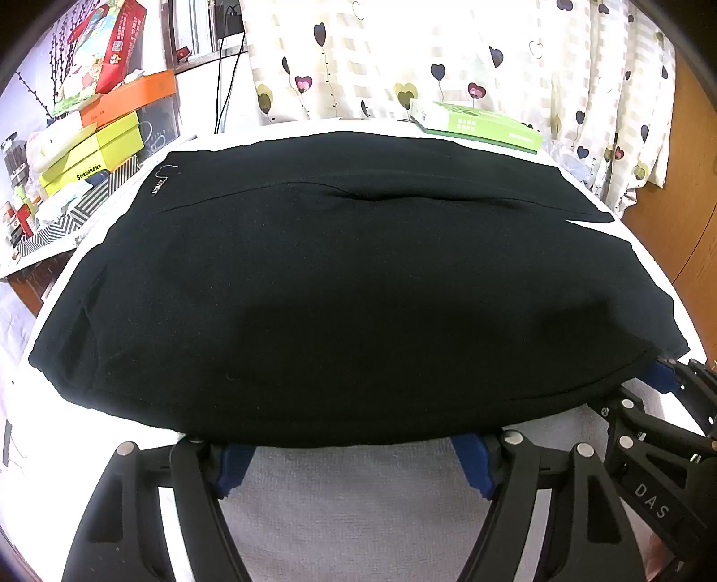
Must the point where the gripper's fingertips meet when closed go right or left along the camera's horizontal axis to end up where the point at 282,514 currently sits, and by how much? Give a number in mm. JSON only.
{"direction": "left", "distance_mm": 28}

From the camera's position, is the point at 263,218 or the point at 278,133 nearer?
the point at 263,218

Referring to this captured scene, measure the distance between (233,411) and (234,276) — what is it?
79 mm

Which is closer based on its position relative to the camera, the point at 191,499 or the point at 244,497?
the point at 191,499

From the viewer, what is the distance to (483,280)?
0.482 feet

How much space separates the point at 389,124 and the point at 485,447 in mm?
501

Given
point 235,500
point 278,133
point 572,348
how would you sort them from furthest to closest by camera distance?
point 278,133, point 572,348, point 235,500

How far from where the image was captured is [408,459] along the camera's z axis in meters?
0.100

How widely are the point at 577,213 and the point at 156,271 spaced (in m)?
0.405

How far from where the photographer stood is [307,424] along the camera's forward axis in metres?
0.095

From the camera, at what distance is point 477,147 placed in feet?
1.149

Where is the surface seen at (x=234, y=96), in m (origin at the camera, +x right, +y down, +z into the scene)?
(-0.301, -0.537, 0.491)

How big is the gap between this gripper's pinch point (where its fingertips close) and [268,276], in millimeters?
72

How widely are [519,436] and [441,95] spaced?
2.301ft

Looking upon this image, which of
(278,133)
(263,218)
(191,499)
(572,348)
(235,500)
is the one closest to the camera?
(191,499)

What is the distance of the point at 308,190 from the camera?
0.200m

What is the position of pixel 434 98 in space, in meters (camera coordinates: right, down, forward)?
(0.191, -0.499, 0.489)

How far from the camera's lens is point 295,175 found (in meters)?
0.222

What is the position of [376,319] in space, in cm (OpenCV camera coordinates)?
(1.1, 0.5, 12.9)

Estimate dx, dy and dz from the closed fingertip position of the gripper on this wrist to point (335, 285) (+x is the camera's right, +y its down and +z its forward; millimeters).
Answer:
(-9, -47, 12)

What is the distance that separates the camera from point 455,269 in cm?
15.2

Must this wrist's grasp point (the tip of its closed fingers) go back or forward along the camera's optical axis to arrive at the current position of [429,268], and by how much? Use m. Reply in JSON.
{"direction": "forward", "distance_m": 0.022}

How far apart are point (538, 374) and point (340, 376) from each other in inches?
3.67

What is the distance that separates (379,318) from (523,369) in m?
0.074

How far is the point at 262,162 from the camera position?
247 mm

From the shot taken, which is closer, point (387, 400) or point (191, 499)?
point (191, 499)

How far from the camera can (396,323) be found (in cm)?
12.8
